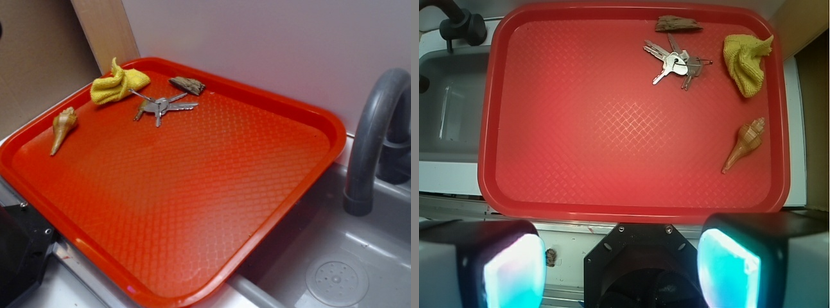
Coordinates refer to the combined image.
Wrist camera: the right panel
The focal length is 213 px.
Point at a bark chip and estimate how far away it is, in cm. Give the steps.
Position in the image: (677, 24)
Opposite edges: (657, 23), (698, 23)
Span in the image = 698 - 657 = 41 px
Actual span ≈ 5.7 cm
Distance = focal length · actual span / span in the image = 213 · 5.7 / 41 = 29.6 cm
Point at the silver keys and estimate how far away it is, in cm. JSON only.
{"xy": [676, 63], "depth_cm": 28.7}
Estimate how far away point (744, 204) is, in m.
0.270
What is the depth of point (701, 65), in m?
0.286
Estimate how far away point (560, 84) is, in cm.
29.3
